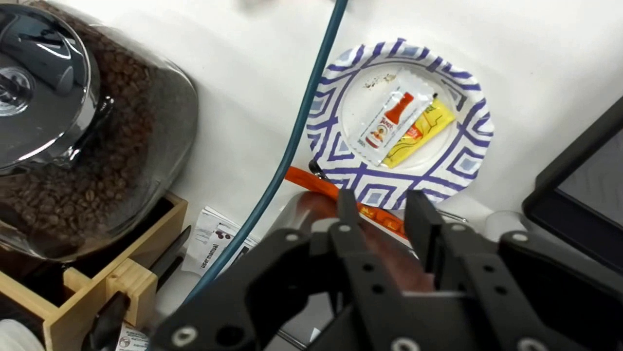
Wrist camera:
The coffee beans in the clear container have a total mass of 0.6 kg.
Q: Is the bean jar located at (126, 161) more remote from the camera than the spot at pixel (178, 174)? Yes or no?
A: No
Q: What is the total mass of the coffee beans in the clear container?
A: 0.6 kg
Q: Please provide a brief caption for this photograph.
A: Robot gripper above a cluttered white countertop
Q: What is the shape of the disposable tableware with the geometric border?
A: Round
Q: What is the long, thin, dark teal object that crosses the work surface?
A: It appears to be a cable or flexible tube.
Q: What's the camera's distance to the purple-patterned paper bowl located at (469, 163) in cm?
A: Roughly 28.3 cm
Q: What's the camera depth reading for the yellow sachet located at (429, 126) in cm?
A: Roughly 30.8 cm
